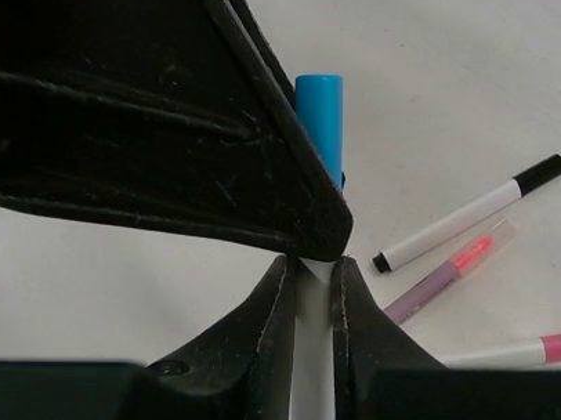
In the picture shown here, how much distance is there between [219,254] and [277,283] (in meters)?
0.230

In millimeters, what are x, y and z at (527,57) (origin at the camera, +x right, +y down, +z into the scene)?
(162, -101, 341)

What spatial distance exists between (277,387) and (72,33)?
0.076 meters

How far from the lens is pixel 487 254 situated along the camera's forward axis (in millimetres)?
287

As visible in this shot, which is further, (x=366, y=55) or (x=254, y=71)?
(x=366, y=55)

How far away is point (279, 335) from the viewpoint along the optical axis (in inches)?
3.95

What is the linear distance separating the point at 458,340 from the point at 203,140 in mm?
209

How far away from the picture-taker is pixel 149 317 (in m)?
0.343

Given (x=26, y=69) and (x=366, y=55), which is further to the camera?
(x=366, y=55)

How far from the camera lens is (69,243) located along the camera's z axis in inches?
15.48

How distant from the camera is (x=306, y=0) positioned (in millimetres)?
436

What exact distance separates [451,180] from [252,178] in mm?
228

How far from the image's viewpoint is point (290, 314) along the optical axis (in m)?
0.121

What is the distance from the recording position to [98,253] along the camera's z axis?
0.380 m

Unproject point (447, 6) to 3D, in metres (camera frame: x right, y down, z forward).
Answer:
(0.122, -0.150, 0.385)

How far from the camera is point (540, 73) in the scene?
1.087 feet

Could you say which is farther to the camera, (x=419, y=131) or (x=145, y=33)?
(x=419, y=131)

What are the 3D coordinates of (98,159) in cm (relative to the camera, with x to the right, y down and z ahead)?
(-3.6, -1.0, 11.3)

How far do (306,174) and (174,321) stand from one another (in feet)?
0.785

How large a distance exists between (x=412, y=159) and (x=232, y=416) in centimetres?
29.5

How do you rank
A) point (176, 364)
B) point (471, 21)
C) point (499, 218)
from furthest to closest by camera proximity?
point (471, 21) > point (499, 218) > point (176, 364)

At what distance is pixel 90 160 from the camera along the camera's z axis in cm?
11.3

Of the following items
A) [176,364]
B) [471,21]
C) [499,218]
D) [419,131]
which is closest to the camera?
[176,364]
